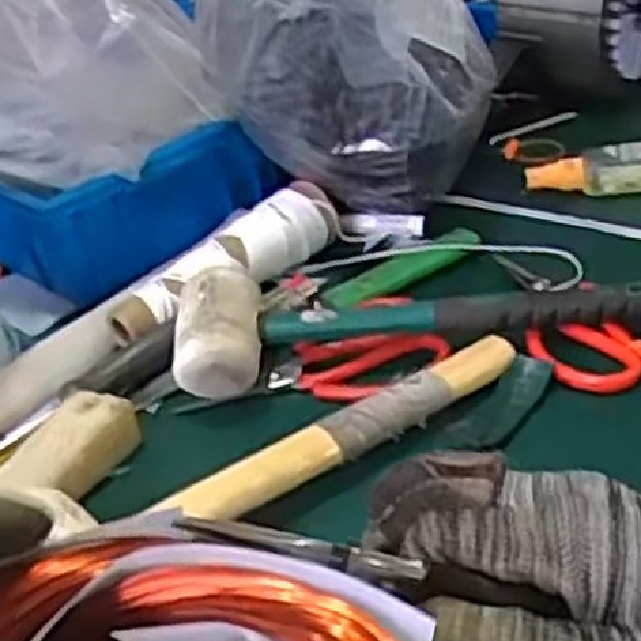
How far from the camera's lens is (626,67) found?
84.8cm

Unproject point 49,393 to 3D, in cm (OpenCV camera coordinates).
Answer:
(-15.5, 4.4, 61.4)

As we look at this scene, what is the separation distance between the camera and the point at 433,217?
2.400ft

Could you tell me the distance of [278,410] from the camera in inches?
22.86

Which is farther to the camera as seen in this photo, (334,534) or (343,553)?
(334,534)

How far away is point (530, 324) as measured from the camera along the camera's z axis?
57.7 centimetres

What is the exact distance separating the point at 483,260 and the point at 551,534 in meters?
0.42

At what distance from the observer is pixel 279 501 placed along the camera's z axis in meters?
0.49

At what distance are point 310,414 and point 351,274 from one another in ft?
0.46

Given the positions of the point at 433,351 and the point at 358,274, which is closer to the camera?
the point at 433,351

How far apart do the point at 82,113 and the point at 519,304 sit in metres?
0.30

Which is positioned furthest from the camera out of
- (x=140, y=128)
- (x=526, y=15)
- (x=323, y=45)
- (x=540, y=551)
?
(x=526, y=15)

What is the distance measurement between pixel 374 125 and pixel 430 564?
451mm

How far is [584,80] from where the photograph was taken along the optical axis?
2.817ft

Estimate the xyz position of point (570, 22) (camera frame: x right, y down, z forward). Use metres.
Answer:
(0.202, -0.239, 0.798)

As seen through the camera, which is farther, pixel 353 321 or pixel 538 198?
pixel 538 198

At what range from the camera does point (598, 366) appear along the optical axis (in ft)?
1.86

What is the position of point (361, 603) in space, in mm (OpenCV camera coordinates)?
(9, 59, 209)

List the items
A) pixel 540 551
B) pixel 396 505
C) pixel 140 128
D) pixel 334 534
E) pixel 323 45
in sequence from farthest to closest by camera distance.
pixel 140 128
pixel 323 45
pixel 334 534
pixel 396 505
pixel 540 551

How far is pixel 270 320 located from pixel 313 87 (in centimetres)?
16.8

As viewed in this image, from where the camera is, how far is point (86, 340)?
2.086ft

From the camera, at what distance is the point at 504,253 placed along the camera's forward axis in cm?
66.3

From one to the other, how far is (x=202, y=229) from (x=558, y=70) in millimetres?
337
